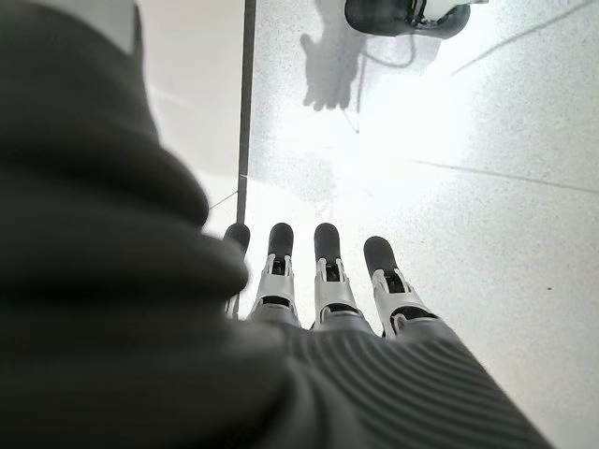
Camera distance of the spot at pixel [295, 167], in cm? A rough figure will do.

55 cm.

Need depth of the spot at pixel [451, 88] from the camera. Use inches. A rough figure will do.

18 in.

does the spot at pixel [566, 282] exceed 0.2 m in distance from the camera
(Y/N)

Y.

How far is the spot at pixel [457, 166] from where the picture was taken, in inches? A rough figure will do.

19 in.

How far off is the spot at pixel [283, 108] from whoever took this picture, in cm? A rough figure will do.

51 cm.

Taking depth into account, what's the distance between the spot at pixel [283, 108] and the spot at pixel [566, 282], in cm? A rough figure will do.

62 cm.

